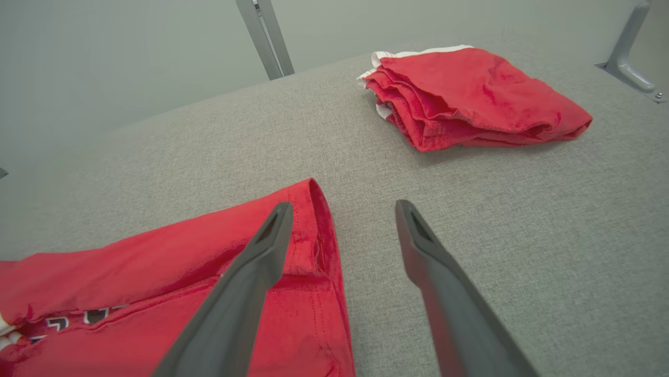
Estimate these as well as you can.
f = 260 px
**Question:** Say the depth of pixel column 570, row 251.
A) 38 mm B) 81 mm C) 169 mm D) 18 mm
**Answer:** C)

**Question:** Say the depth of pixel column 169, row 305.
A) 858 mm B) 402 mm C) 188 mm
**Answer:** C)

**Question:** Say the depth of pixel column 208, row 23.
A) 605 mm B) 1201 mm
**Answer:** A)

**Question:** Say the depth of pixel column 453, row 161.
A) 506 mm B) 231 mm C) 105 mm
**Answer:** B)

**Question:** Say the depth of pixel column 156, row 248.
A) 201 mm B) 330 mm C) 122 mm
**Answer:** A)

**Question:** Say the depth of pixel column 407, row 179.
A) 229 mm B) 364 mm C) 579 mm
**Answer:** A)

